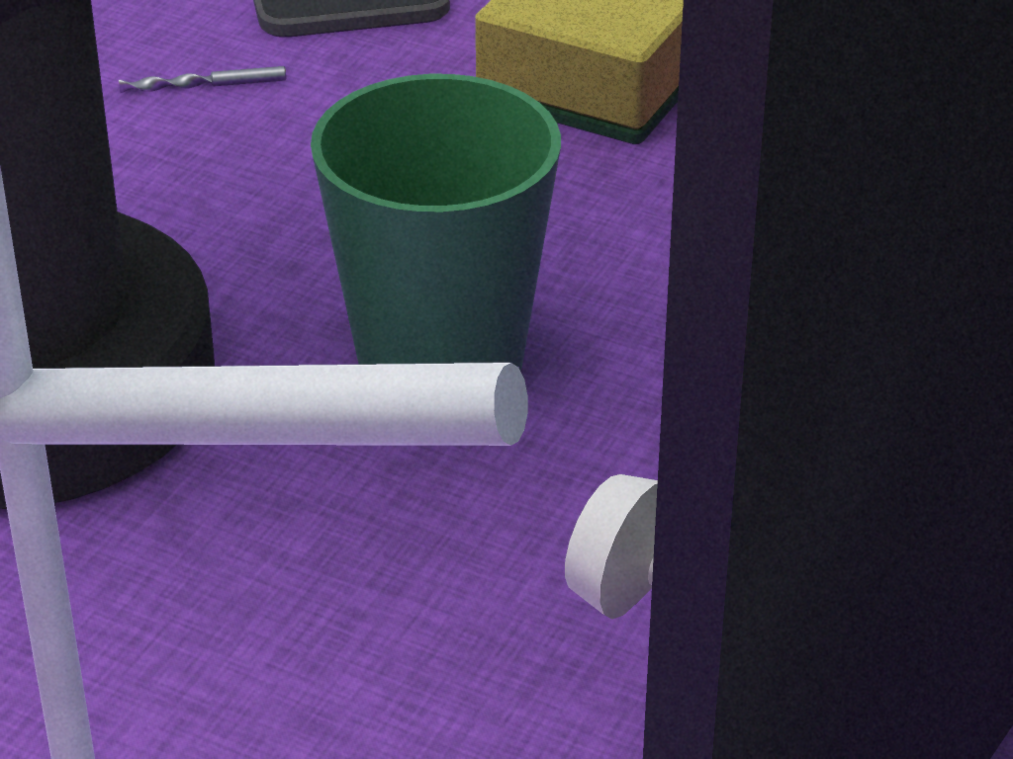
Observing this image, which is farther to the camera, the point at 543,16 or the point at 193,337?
the point at 543,16

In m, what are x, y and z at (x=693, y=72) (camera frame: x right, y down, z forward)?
(0.027, -0.044, 0.343)

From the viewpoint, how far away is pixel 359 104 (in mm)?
732

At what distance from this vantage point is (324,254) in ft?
2.658

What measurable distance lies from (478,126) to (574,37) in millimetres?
118

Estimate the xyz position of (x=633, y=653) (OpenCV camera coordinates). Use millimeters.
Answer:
(35, 76, 664)

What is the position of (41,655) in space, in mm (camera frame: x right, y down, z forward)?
(-88, 52, 453)

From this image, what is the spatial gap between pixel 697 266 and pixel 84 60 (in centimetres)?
34.5

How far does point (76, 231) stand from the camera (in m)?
0.689

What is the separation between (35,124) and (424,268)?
0.120 metres

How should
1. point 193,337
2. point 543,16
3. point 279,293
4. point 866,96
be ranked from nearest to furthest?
1. point 866,96
2. point 193,337
3. point 279,293
4. point 543,16

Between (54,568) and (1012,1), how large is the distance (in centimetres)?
20.1

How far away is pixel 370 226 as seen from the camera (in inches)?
27.32

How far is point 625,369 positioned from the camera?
2.500ft

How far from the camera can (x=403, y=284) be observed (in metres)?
0.706

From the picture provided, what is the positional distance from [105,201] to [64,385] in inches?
11.76

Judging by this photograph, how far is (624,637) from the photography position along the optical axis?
0.669 metres

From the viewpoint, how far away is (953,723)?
1.897 ft

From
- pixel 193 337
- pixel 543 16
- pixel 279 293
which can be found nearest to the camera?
pixel 193 337

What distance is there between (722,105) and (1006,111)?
0.113 m

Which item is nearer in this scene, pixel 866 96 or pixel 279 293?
pixel 866 96

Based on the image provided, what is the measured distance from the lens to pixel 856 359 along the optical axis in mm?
415

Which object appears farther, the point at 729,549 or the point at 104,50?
the point at 104,50
